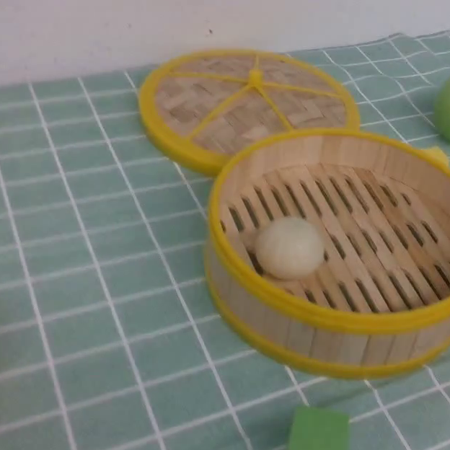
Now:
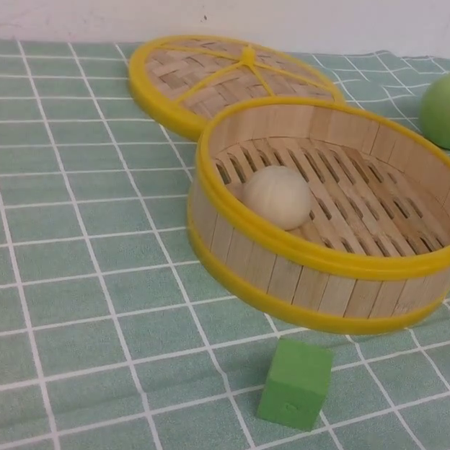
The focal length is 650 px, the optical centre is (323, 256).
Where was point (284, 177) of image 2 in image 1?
[295, 228]
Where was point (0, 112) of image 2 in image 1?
[18, 171]
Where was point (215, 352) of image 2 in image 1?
[238, 414]
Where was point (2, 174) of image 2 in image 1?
[26, 243]
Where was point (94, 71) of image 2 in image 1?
[106, 107]
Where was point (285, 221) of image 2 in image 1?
[298, 273]
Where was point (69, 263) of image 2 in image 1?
[96, 333]
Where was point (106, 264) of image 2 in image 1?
[130, 329]
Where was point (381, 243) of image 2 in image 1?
[395, 278]
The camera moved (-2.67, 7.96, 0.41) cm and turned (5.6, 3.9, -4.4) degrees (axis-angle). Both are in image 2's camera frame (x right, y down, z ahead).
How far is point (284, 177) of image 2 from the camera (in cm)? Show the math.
Same point in image 1: (295, 228)
Lens distortion: small
With the camera's turn undone = (295, 228) rotated by (-5.6, -3.9, 4.4) degrees = (250, 288)
Disparity in y = 288 - 177 = 111 px
Pixels from centre = 288 - 256 = 32 px
Depth = (focal length * move down - pixels from centre * move ahead) / disparity = (650 * 7.96 - 32 * 0.41) / 111 = (5174 - 13.12) / 111 = 5160.88 / 111 = 46.5 cm
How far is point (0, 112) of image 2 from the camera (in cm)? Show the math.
Same point in image 1: (18, 171)
Lens distortion: small
With the camera's turn undone = (18, 171) rotated by (-5.6, -3.9, 4.4) degrees = (-29, 208)
Disparity in y = 208 - 112 = 96 px
Pixels from centre = 208 - 256 = -48 px
Depth = (focal length * move down - pixels from centre * move ahead) / disparity = (650 * 7.96 - (-48) * 0.41) / 96 = (5174 - (-19.68)) / 96 = 5193.68 / 96 = 54.1 cm
